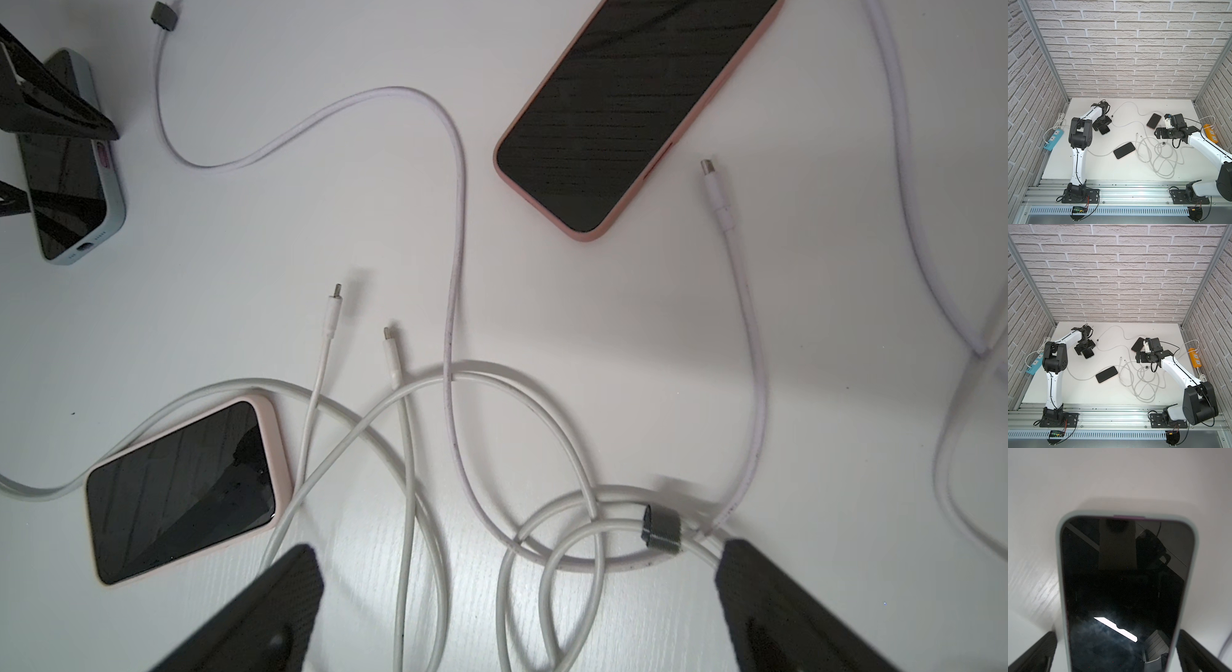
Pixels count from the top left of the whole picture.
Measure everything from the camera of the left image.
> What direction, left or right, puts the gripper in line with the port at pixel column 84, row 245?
Left.
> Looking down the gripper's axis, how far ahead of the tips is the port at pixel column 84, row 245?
238 millimeters.
